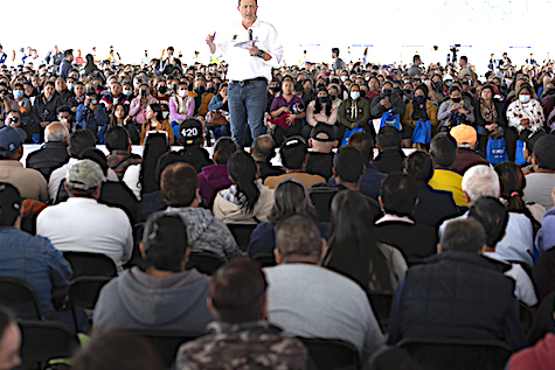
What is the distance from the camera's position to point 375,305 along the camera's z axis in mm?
3230

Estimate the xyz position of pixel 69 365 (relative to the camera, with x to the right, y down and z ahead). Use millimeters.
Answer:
(-799, 696, 2700)

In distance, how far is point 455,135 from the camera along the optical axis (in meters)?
7.60

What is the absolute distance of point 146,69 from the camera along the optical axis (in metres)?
21.5

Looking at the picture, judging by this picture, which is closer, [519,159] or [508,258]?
[508,258]

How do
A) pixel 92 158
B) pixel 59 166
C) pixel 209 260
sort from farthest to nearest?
pixel 59 166, pixel 92 158, pixel 209 260

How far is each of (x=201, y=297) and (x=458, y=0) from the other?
31638 mm

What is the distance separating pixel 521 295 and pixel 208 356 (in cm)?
188

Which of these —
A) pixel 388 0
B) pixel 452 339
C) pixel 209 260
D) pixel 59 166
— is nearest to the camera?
pixel 452 339

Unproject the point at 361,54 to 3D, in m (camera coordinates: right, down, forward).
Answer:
(3.78, -5.90, 32.79)

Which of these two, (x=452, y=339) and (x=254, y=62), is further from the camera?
(x=254, y=62)

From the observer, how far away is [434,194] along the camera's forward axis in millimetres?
4778

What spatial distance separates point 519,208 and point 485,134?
6.24 m

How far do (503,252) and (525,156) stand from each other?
5.67m

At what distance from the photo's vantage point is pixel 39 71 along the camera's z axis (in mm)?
18453

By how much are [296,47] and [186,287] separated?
30.4 metres

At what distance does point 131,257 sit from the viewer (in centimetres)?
414

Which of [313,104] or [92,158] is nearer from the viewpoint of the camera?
[92,158]

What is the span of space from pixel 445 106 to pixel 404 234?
7783 millimetres

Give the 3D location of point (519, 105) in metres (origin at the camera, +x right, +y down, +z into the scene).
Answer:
(3.36, -1.10, 10.20)

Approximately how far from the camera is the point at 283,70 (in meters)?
22.8

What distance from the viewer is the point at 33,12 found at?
3051cm

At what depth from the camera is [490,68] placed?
30.2m
